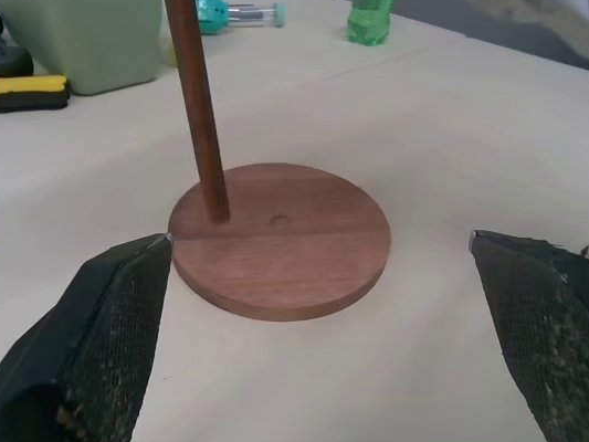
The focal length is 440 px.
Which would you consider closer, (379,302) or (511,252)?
(511,252)

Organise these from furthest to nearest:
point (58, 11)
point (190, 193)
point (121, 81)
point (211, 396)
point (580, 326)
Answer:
point (121, 81)
point (58, 11)
point (190, 193)
point (211, 396)
point (580, 326)

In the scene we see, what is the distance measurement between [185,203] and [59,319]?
22.2 cm

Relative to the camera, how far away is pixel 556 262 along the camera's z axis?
75 millimetres

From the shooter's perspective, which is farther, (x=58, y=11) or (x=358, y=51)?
(x=358, y=51)

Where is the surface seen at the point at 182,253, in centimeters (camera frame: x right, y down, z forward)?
(-6.3, 1.8, 24.7)

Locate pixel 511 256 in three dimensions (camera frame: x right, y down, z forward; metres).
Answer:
(0.043, 0.007, 0.087)

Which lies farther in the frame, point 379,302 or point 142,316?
point 379,302

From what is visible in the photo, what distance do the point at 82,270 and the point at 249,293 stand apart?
154 millimetres

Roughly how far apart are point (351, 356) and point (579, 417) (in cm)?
14.9

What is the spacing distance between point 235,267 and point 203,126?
0.265 feet

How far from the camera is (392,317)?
0.231m

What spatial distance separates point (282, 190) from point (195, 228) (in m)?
0.067

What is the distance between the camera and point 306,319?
0.745ft

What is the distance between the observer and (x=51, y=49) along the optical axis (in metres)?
0.393

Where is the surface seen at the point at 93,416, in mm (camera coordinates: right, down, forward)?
(-29, 28, 63)

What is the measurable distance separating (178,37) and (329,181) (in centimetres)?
16.0

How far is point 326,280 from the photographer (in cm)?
23.6

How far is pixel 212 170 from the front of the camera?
0.700 feet

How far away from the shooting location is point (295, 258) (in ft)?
0.814

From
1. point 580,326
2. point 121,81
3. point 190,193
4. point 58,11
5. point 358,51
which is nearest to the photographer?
point 580,326

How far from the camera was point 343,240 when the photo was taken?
0.860ft

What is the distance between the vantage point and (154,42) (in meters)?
0.432
